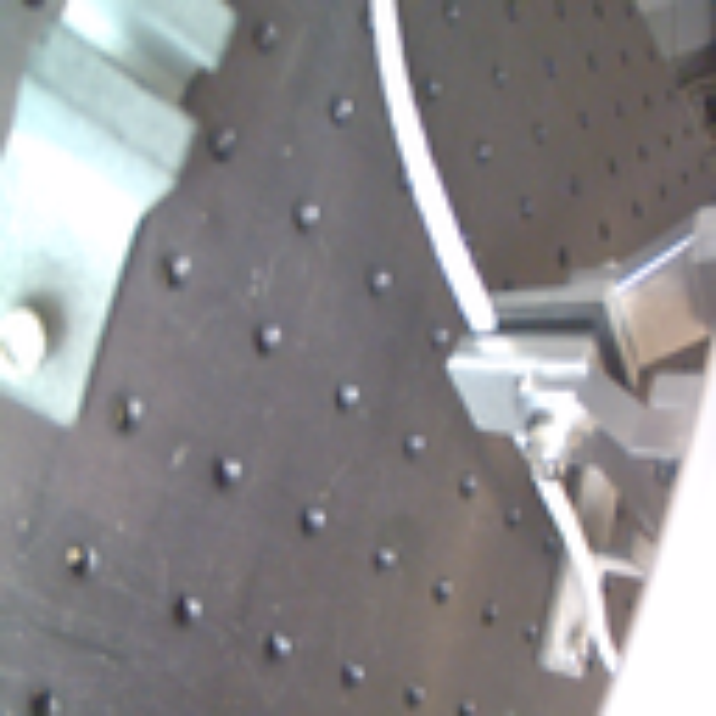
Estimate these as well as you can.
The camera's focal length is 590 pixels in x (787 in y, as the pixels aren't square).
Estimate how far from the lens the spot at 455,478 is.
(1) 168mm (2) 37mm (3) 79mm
1
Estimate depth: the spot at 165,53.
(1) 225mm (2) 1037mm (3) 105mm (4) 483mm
3
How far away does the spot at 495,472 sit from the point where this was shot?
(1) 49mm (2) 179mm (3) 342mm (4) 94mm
2
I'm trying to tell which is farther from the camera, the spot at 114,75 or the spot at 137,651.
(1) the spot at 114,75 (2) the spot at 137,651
2
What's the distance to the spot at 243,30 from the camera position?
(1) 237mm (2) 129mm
2
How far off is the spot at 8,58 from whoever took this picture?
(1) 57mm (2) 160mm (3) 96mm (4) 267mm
3
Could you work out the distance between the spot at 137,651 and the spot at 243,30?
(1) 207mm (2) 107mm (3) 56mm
2
